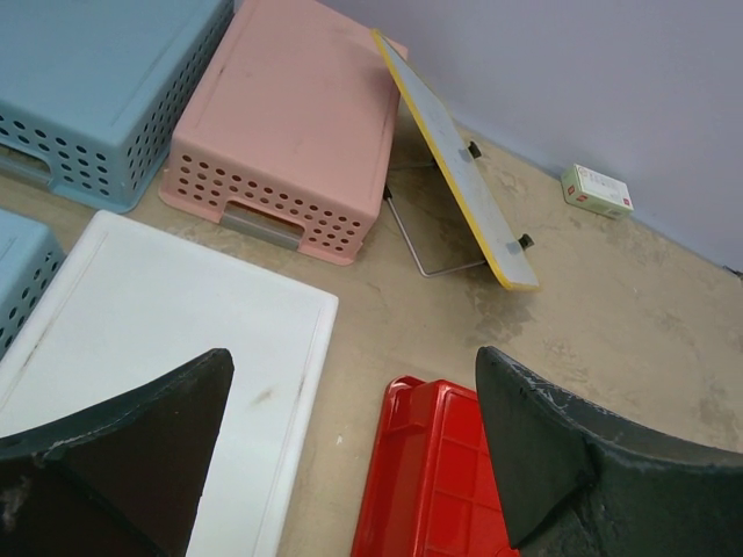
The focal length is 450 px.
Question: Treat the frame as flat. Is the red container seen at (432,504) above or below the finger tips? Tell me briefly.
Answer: The red container seen at (432,504) appears below the finger tips in the frame.

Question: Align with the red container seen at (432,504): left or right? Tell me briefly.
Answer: From what I can see, right.

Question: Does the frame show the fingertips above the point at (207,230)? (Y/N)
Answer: N.

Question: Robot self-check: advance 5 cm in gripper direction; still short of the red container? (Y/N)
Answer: N

